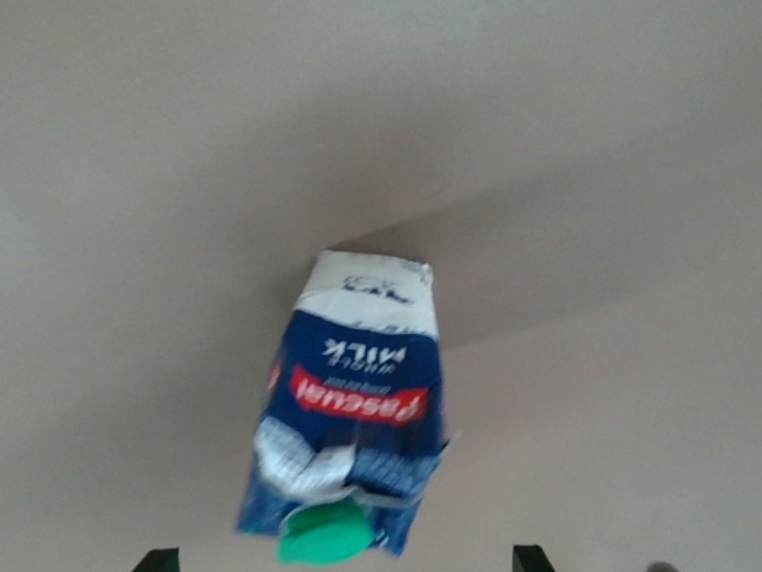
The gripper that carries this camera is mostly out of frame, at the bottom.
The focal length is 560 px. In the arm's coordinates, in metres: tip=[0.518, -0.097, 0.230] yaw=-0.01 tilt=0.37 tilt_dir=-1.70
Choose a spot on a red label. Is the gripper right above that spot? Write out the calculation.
Red label: at (401, 407)
Spot straight below the gripper: (355, 480)
Gap right in the image ≈ 0.016 m
Gap up in the image ≈ 0.007 m
Image right, in the arm's axes = (cos(yaw), sin(yaw)) = (cos(-0.01), sin(-0.01)) = (1.000, -0.010)
Image up, in the arm's axes = (-sin(yaw), cos(yaw)) = (0.010, 1.000)
Move = gap right × image right + gap up × image up = 0.016 × (1.000, -0.010) + 0.007 × (0.010, 1.000) = (0.016, 0.007) m
New position = tip + move = (0.518, -0.097) + (0.016, 0.007) = (0.534, -0.090) m
Length of the move = √(0.016² + 0.007²) = 0.017 m
Lined up (within 0.02 m)? 0.017 < 0.02, so yes
